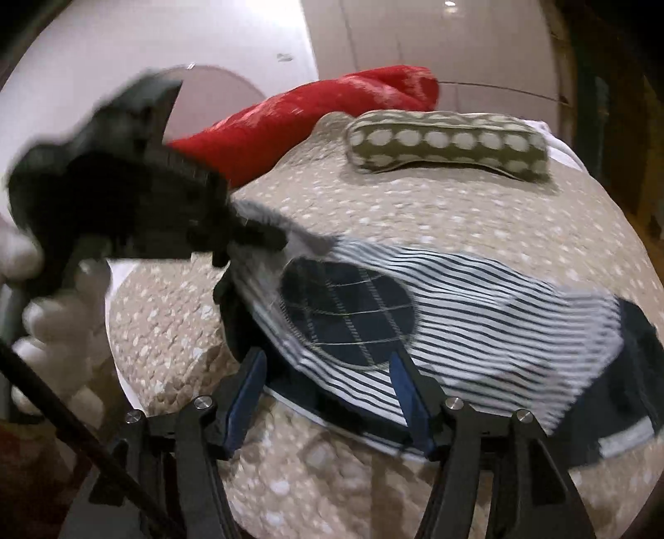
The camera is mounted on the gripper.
**Can you tell me which is farther away, the red blanket near <316, 112> or the pants near <477, 332>?**
My answer is the red blanket.

**Work out how far pixel <439, 161> is from the camera's viewpoint.**
Depth: 387 millimetres.

**Let me know the depth of pixel <362, 263>.**
Its depth is about 218 millimetres.

